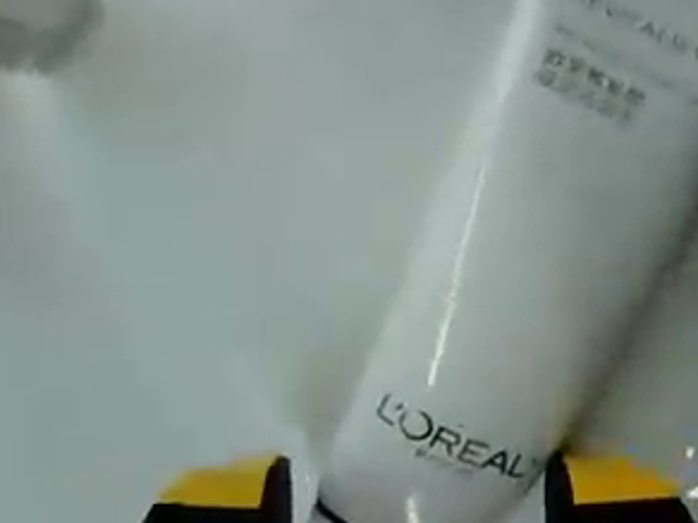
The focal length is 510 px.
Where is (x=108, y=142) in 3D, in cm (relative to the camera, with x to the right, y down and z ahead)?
(-7.3, -3.4, 13.8)

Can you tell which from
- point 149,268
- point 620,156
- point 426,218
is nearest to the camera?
point 620,156

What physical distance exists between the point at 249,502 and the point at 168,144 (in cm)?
9.4

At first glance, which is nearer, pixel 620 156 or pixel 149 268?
pixel 620 156

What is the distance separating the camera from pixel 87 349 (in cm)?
15.4

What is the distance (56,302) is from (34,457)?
3.24 inches

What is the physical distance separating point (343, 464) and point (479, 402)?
0.112 feet

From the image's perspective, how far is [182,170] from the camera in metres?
0.132

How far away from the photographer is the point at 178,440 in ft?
0.487

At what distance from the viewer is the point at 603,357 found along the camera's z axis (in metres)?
0.096

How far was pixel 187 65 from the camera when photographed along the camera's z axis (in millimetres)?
127

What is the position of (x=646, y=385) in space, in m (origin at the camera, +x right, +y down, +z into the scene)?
(0.071, 0.032, 0.106)

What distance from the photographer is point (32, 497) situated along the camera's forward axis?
0.186 meters

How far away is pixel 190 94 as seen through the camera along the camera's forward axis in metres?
0.128

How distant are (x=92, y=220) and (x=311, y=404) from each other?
87 millimetres

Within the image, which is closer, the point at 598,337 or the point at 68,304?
the point at 598,337

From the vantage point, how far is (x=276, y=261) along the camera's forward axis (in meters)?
0.127

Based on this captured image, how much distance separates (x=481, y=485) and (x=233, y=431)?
0.075 meters

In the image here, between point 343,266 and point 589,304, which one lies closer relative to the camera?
point 589,304

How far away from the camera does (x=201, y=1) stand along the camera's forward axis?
12.3cm

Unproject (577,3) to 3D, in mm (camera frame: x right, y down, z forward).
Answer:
(46, -53, 87)

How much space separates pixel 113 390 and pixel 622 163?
0.527 ft

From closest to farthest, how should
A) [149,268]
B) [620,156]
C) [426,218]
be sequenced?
[620,156] < [426,218] < [149,268]
